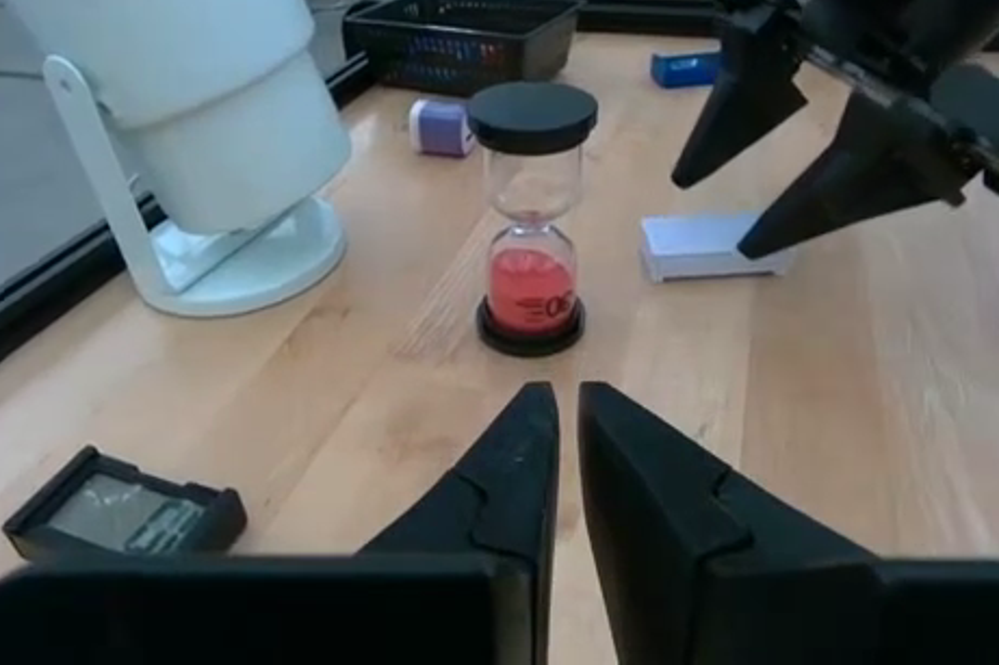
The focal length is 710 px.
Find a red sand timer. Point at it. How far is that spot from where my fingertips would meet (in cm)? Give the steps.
Where the fingertips would meet: pixel (560, 405), depth ≈ 11.0 cm
Red sand timer: pixel (529, 120), depth ≈ 23.3 cm
Ahead = object depth - fingertip depth = 23.3 - 11.0 = 12.3 cm
Right of the fingertips ≈ 0.1 cm
Down from the fingertips ≈ -7.3 cm
Distance = sqrt(ahead^2 + right^2 + down^2) = sqrt(12.3^2 + 0.1^2 + (-7.3)^2) = 14.3 cm
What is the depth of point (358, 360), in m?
0.286
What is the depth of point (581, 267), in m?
0.332
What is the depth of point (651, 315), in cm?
30.1
